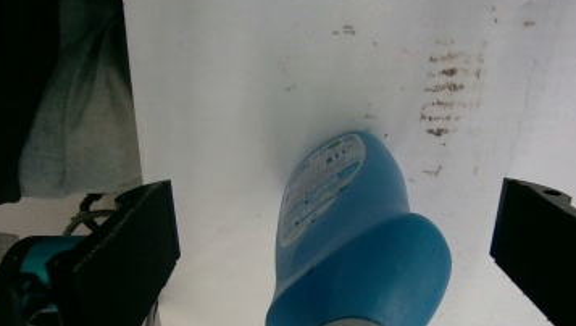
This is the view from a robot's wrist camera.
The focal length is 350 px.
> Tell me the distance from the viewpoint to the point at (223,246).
31.8 cm
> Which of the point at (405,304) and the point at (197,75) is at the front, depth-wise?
the point at (405,304)
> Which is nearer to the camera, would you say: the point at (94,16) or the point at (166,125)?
the point at (166,125)
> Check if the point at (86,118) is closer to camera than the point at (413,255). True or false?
false
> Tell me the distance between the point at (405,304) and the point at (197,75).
21.9 cm
